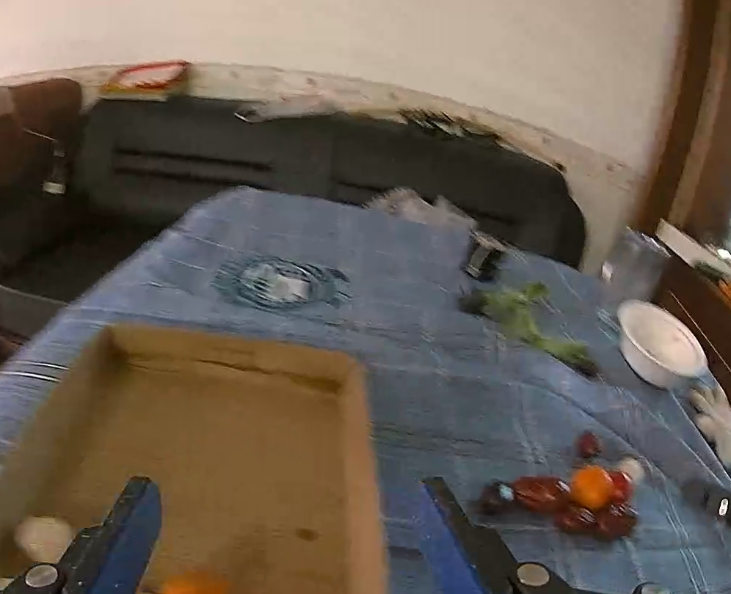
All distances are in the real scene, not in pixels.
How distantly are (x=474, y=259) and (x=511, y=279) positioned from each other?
8.0 cm

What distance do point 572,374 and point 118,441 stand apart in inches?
17.07

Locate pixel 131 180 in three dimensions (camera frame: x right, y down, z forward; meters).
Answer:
(-0.774, -0.425, 1.365)

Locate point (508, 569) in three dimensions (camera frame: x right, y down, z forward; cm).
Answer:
(3.0, 5.1, 7.4)

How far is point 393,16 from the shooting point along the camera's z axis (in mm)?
1390

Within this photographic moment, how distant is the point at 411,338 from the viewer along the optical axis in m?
0.45

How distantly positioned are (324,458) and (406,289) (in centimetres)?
29.9

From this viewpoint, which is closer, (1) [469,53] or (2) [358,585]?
(2) [358,585]

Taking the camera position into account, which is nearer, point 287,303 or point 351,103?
point 287,303

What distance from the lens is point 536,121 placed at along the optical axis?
4.979 feet

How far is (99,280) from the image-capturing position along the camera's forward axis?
107.7 centimetres

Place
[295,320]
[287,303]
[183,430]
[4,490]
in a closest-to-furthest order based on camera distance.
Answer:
[4,490] < [183,430] < [295,320] < [287,303]

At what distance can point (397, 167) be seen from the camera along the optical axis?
1395 mm

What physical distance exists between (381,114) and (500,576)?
1596 millimetres

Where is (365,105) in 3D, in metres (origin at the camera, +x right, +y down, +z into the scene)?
(0.020, -0.692, 1.530)

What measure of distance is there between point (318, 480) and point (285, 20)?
162.5 centimetres

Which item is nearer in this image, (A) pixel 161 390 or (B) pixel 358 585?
(B) pixel 358 585

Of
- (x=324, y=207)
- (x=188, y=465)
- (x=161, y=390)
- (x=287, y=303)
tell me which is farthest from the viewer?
(x=324, y=207)

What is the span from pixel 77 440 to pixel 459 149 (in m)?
1.41

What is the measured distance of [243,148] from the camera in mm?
1373

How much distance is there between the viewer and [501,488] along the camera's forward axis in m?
0.28

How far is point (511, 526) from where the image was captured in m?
0.28

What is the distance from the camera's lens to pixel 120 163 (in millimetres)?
1366
